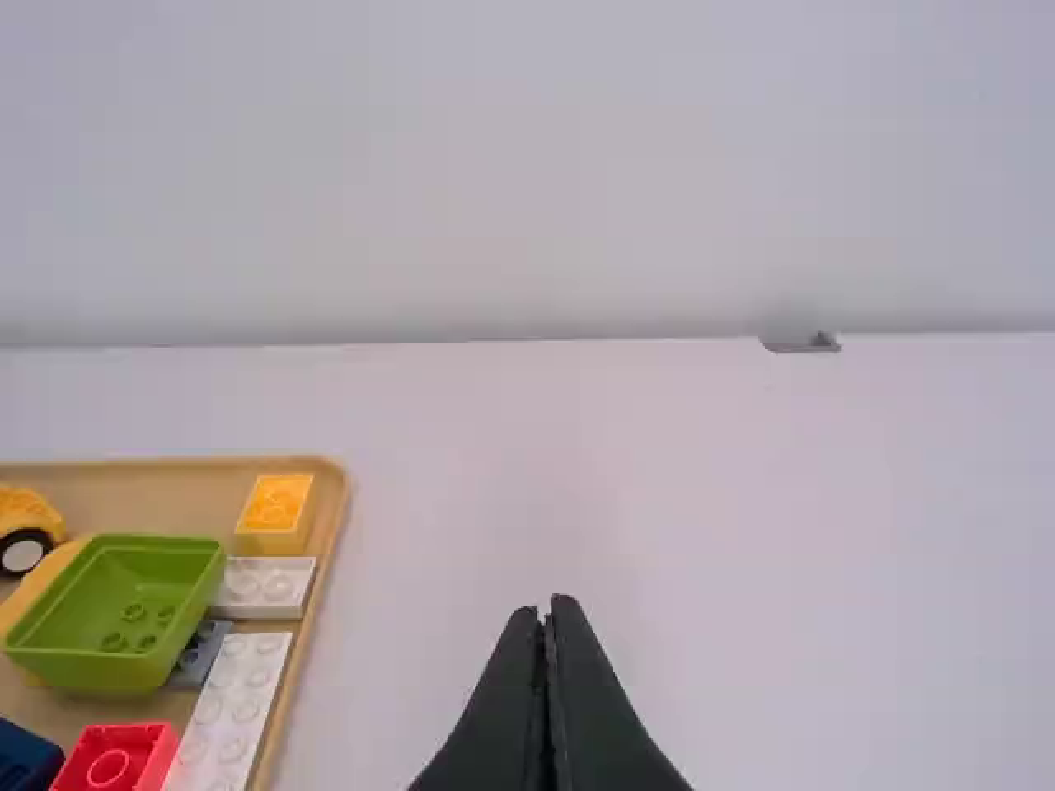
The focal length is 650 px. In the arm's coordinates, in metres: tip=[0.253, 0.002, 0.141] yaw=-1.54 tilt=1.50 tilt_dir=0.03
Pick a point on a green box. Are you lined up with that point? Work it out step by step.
Green box: at (107, 630)
Spot straight below the gripper: below the image
Gap right in the image ≈ -0.194 m
Gap up in the image ≈ 0.131 m
Image right, in the arm's axes = (cos(yaw), sin(yaw)) = (cos(-1.54), sin(-1.54)) = (0.031, -1.000)
Image up, in the arm's axes = (-sin(yaw), cos(yaw)) = (1.000, 0.031)
Move = gap right × image right + gap up × image up = -0.194 × (0.031, -1.000) + 0.131 × (1.000, 0.031) = (0.125, 0.198) m
Target = tip + move = (0.253, 0.002) + (0.125, 0.198) = (0.378, 0.200) m
Distance to move = √(0.125² + 0.198²) = 0.234 m
Lined up (within 0.02 m)? 0.234 ≥ 0.02, so no
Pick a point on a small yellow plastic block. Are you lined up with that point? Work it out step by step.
Small yellow plastic block: at (276, 519)
Spot straight below the gripper: below the image
Gap right in the image ≈ -0.143 m
Gap up in the image ≈ 0.202 m
Image right, in the arm's axes = (cos(yaw), sin(yaw)) = (cos(-1.54), sin(-1.54)) = (0.031, -1.000)
Image up, in the arm's axes = (-sin(yaw), cos(yaw)) = (1.000, 0.031)
Move = gap right × image right + gap up × image up = -0.143 × (0.031, -1.000) + 0.202 × (1.000, 0.031) = (0.198, 0.149) m
Target = tip + move = (0.253, 0.002) + (0.198, 0.149) = (0.451, 0.151) m
Distance to move = √(0.198² + 0.149²) = 0.248 m
Lined up (within 0.02 m)? 0.248 ≥ 0.02, so no
